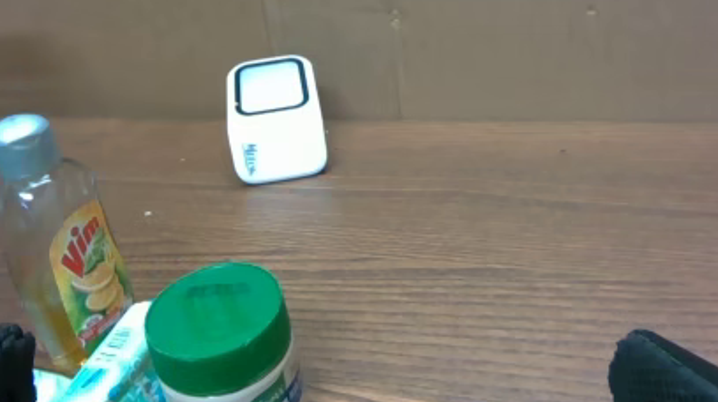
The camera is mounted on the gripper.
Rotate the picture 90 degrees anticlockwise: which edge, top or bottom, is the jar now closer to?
bottom
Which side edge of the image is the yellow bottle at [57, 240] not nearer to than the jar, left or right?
right
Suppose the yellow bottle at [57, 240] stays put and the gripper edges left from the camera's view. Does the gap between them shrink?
yes
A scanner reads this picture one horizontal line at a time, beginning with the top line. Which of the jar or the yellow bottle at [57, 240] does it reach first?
the yellow bottle
